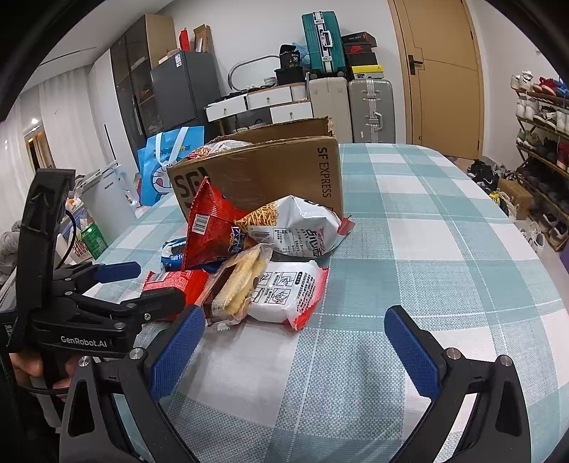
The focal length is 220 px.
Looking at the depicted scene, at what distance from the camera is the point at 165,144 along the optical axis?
0.626m

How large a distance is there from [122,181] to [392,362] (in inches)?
35.28

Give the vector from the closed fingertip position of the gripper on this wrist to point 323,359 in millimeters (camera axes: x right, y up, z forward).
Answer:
(20, -45, 13)

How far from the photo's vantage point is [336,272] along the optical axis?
208 millimetres

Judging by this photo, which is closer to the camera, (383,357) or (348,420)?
(348,420)

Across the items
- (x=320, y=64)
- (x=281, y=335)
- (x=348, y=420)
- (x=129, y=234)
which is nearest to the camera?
(x=348, y=420)

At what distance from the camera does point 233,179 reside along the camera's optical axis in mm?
239

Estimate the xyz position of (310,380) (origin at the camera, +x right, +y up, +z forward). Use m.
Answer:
(0.011, -0.092, 0.130)

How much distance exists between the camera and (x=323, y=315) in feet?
0.565

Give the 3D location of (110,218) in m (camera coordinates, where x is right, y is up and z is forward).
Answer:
(-0.622, 0.094, 0.534)

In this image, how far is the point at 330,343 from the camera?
151 millimetres

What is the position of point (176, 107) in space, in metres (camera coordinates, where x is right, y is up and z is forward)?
(-1.358, 1.607, 1.862)

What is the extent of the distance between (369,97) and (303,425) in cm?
205.8

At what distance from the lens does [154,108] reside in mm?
1984

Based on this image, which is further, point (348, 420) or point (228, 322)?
point (228, 322)

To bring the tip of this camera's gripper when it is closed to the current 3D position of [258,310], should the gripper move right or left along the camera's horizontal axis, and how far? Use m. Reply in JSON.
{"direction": "left", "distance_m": 0.029}

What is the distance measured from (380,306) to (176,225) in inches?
13.92

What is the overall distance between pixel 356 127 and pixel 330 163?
1851 mm

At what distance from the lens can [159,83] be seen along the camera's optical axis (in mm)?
1666

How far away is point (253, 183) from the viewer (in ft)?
0.785

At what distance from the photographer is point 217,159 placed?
0.224 m

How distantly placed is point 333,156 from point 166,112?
2.794m

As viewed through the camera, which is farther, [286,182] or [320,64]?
[320,64]

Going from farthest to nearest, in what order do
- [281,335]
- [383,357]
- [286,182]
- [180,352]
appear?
[286,182], [281,335], [383,357], [180,352]

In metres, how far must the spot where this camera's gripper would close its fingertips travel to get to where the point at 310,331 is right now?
0.046

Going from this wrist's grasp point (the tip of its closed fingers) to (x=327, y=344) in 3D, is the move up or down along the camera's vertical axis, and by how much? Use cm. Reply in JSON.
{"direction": "down", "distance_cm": 3.6}
